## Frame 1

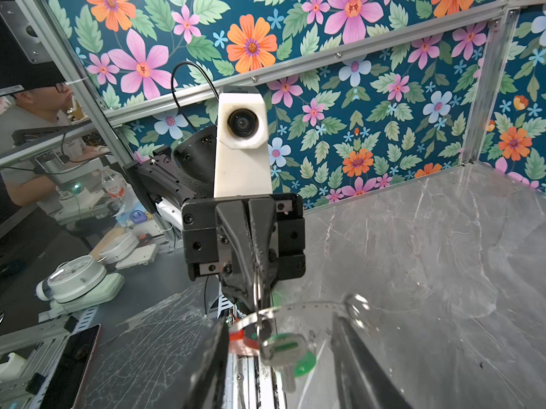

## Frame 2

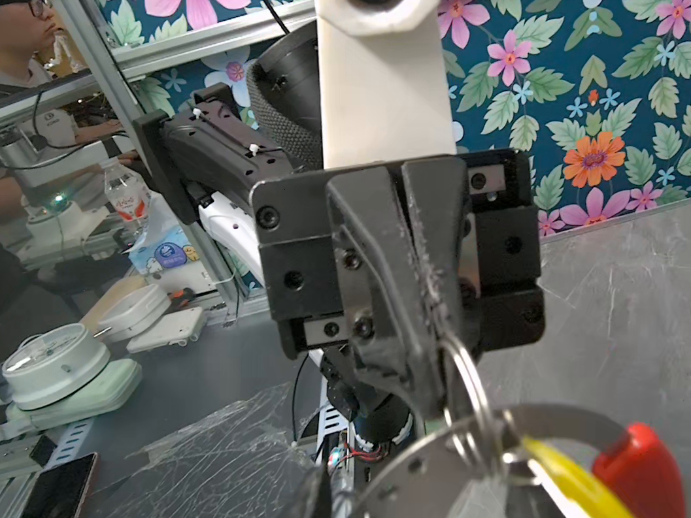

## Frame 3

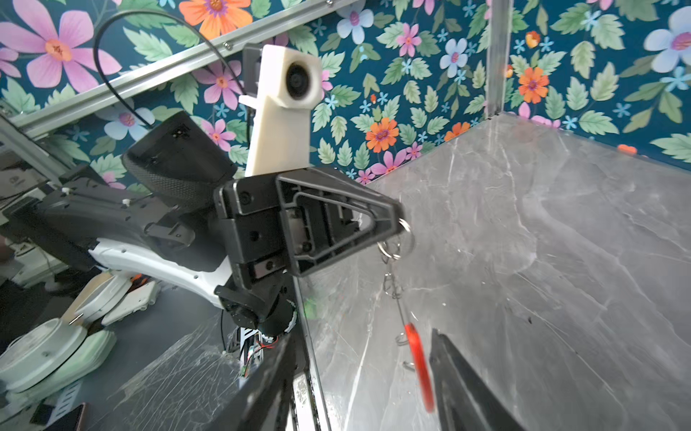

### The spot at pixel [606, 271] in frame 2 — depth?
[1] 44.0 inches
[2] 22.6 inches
2

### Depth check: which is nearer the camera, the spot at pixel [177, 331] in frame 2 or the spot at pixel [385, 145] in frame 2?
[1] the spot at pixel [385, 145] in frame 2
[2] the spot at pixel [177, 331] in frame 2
1

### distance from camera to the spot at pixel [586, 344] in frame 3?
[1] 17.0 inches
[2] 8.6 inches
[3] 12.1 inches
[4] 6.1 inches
3

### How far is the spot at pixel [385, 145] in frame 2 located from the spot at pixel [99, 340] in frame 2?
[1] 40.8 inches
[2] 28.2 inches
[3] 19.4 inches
2

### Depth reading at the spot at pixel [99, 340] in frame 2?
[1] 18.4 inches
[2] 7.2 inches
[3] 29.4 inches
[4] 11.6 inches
3

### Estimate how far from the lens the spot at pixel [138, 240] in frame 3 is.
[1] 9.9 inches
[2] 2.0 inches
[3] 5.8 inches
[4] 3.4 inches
1

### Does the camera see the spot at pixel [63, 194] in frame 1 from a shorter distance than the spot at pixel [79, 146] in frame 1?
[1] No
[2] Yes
1

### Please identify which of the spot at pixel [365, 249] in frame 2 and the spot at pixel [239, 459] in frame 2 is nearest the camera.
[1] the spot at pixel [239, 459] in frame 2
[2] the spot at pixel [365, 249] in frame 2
2

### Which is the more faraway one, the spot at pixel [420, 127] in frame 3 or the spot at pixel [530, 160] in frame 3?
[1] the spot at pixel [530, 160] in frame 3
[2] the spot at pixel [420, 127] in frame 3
2

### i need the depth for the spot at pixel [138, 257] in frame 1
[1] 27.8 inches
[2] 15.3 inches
1

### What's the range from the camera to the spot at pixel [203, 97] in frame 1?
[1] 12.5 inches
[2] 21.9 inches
2

